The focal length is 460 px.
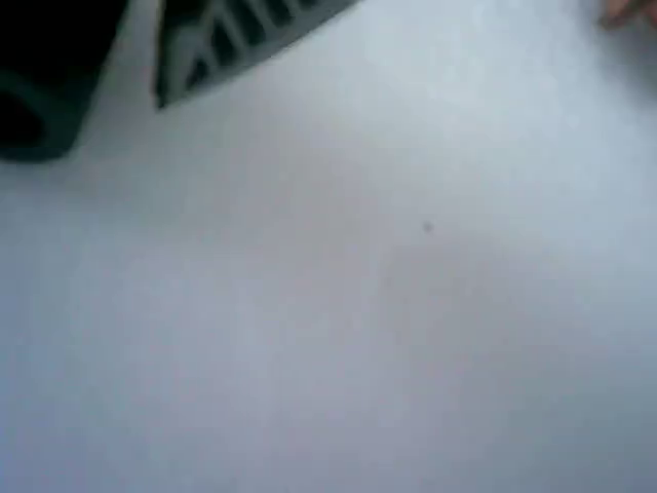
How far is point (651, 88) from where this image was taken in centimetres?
11.7

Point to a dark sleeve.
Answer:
(30, 114)
